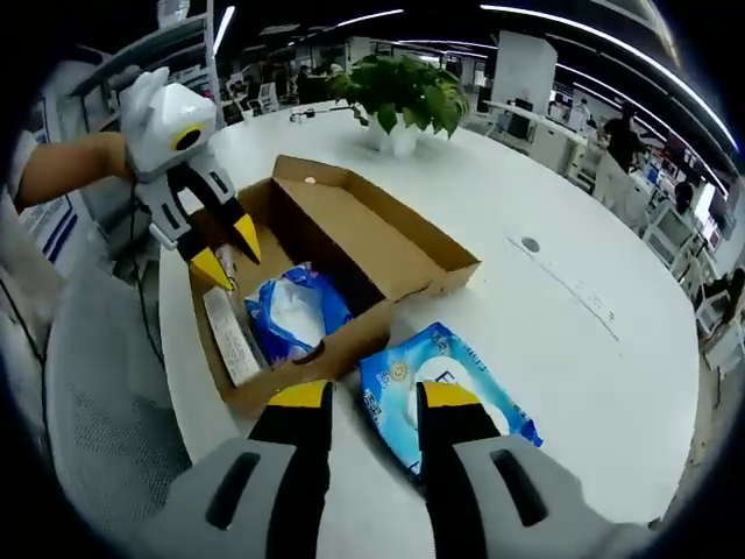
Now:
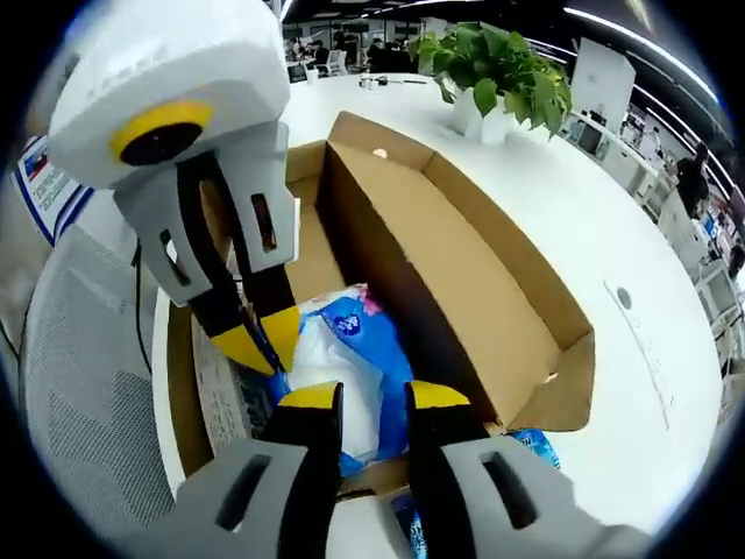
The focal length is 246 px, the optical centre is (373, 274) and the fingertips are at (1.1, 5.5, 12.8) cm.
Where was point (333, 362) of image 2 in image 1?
[295, 305]
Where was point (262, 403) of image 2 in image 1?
[256, 343]
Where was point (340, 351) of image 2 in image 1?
[299, 297]
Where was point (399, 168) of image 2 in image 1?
[326, 188]
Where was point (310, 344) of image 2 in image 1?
[280, 295]
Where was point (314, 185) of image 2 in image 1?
[265, 211]
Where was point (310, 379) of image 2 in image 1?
[283, 320]
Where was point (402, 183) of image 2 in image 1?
[329, 199]
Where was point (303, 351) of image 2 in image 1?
[277, 300]
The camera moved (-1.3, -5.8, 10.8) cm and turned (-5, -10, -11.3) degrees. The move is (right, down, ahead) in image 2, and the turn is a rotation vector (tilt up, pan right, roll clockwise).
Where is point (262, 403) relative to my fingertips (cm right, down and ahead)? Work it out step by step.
Match in image 1: (256, 343)
Lens distortion: too large to triangulate
Depth ≈ 13.5 cm
Right of the camera ≈ -7.4 cm
Down from the camera ≈ 8.5 cm
From the fingertips = (right, down, depth) − fingertips = (-7.4, 8.5, 13.5) − (1.1, 5.5, 12.8) = (-8.5, 3.0, 0.7) cm
Between the fingers? no
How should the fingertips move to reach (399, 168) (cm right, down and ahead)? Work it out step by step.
Match in image 1: (326, 188)
Lens distortion: too large to triangulate
Depth ≈ 28.2 cm
Right of the camera ≈ 3.2 cm
Down from the camera ≈ -13.1 cm
From the fingertips = (right, down, depth) − fingertips = (3.2, -13.1, 28.2) − (1.1, 5.5, 12.8) = (2.1, -18.6, 15.4) cm
Between the fingers? no
